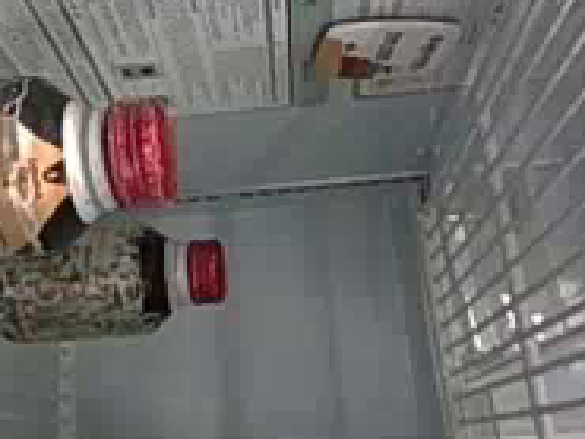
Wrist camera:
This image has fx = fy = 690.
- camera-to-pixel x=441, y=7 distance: 333 mm
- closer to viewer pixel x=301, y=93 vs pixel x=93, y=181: Pixel x=93, y=181
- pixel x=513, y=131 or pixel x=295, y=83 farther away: Pixel x=295, y=83
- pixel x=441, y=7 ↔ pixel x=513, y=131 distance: 68 mm
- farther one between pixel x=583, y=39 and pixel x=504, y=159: Pixel x=504, y=159
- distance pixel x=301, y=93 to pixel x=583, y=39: 176 mm
